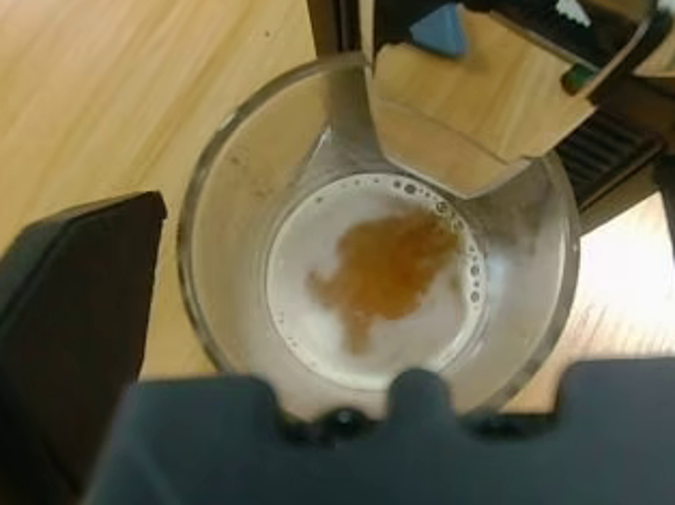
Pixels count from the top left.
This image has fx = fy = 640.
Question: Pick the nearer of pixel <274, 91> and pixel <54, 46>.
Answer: pixel <274, 91>

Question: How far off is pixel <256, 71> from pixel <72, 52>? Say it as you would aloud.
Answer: sixty-five millimetres

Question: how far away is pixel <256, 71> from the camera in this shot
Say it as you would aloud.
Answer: two hundred thirty-three millimetres

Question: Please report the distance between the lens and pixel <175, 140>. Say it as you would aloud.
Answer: two hundred twenty-nine millimetres

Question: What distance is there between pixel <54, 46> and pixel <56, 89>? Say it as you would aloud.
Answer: seventeen millimetres

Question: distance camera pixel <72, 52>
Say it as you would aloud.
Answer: two hundred thirty-six millimetres

